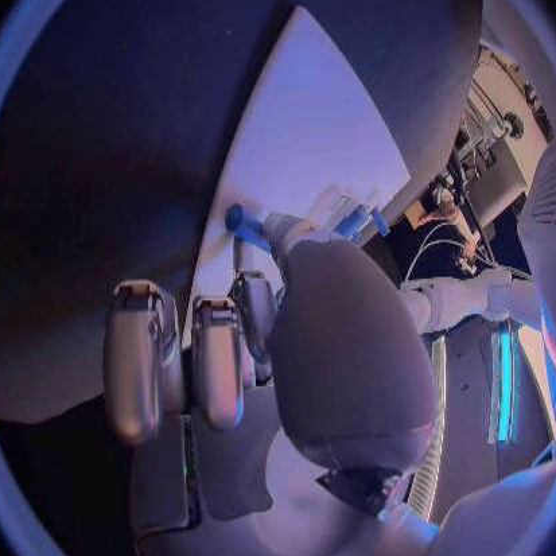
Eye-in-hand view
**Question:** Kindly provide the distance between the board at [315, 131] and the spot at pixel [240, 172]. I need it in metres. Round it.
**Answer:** 0.05 metres

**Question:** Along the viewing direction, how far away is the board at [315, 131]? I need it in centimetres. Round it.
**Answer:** 10 centimetres

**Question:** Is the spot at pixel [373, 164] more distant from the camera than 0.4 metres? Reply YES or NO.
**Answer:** NO

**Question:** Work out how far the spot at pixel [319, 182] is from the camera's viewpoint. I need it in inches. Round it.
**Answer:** 6 inches

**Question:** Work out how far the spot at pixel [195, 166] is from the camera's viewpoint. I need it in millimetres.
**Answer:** 77 millimetres

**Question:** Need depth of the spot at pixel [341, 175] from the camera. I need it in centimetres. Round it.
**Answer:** 15 centimetres

